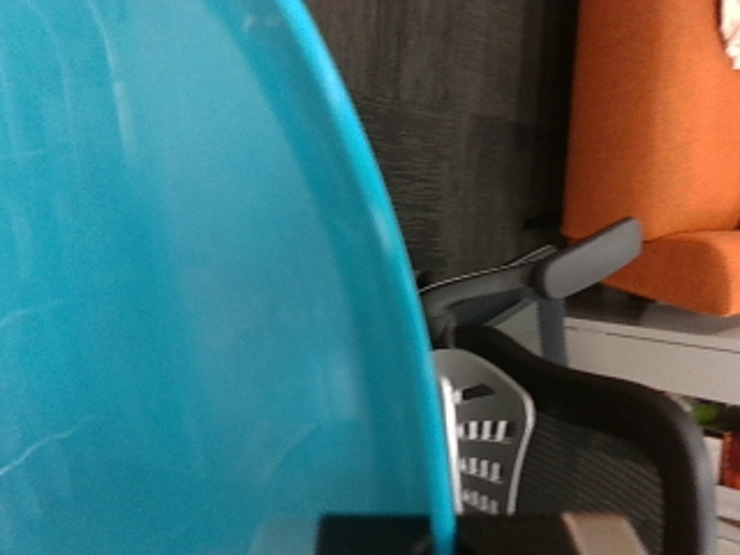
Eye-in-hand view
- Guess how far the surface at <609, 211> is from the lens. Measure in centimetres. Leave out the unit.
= 166.6
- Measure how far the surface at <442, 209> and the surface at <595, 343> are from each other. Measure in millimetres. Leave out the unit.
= 539
